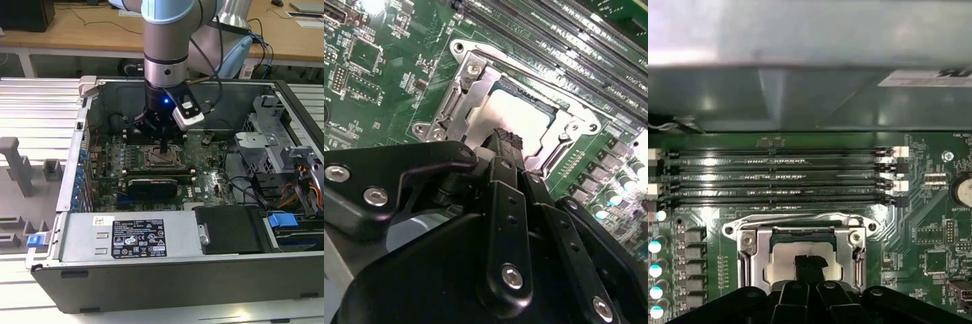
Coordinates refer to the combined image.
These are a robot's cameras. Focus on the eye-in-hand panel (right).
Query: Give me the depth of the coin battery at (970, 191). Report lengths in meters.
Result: 0.183 meters
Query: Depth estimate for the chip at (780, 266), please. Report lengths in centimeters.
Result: 16.7 centimeters
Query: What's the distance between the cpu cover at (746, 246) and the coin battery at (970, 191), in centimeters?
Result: 15.1 centimeters
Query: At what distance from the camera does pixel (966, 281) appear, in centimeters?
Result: 18.9 centimeters
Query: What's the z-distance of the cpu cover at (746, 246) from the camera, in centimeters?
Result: 16.6 centimeters
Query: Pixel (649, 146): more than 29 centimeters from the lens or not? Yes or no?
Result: no
